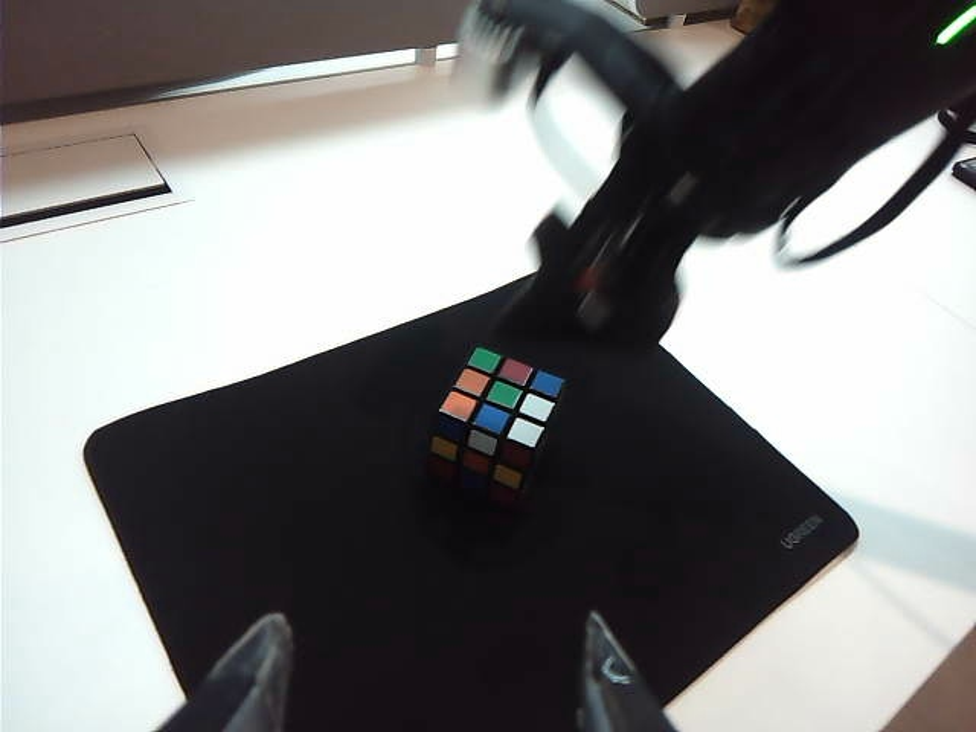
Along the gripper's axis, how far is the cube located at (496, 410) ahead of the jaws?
~0.247 m
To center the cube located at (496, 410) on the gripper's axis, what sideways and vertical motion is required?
0.004 m right and 0.120 m down
